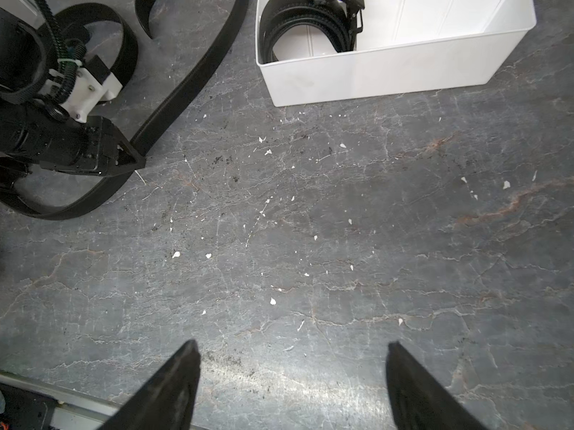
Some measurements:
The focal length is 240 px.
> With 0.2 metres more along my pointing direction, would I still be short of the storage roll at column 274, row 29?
Yes.
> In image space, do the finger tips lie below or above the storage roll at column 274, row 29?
Below.
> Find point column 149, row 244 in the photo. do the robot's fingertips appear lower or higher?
Lower.
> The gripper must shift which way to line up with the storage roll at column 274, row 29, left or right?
Left.
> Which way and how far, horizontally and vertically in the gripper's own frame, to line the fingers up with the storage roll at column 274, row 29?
Left: 0.030 metres and up: 0.147 metres.
